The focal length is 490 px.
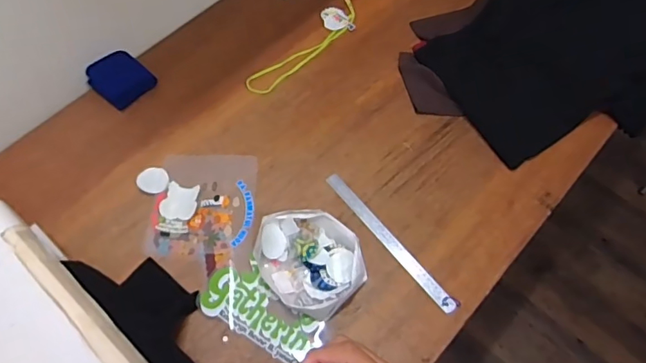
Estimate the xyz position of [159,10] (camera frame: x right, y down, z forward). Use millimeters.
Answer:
(-366, -383, 1087)

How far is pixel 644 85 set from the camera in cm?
103.6

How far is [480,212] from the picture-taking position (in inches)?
37.03

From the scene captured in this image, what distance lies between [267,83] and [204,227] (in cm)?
35.7

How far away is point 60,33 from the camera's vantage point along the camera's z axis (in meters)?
0.997

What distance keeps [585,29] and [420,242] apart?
24.72 inches

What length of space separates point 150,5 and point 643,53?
106.2cm

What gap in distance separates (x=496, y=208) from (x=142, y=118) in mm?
759

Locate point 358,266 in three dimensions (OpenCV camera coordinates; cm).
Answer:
(6.2, 14.8, 84.5)

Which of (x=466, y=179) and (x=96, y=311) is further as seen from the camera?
(x=466, y=179)

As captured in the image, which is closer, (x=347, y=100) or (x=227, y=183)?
(x=227, y=183)

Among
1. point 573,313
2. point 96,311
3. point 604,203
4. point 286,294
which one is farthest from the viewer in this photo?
point 604,203

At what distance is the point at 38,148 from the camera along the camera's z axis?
101.9 cm

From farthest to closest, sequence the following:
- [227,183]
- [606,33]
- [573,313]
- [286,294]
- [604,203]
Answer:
[604,203], [573,313], [606,33], [227,183], [286,294]

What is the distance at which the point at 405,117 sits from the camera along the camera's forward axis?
1030mm

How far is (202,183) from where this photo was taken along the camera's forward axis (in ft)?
3.203

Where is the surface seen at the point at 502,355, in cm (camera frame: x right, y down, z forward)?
(58.0, 56.2, 157.8)

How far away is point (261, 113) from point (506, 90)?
21.38 inches

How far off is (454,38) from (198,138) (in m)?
0.633

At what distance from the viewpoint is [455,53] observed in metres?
1.143

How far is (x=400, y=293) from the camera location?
0.861m

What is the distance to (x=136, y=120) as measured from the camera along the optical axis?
1.051 metres

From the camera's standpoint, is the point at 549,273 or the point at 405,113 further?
the point at 549,273
